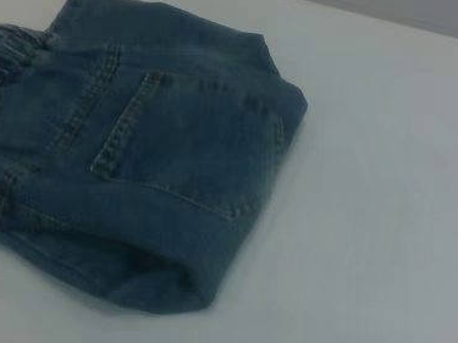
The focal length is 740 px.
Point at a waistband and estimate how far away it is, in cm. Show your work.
Position in the image: (94, 16)
Edges: (60, 11), (266, 46)
Span in pixels = sqrt((266 - 60)**2 + (46 - 11)**2) = 209 px
Real span ~ 19.4 cm
Depth = focal length * real span / span in pixels = 740 * 19.4 / 209 = 68.7 cm
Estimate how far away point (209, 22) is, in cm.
67.0
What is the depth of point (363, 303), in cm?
52.9
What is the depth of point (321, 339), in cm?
51.1
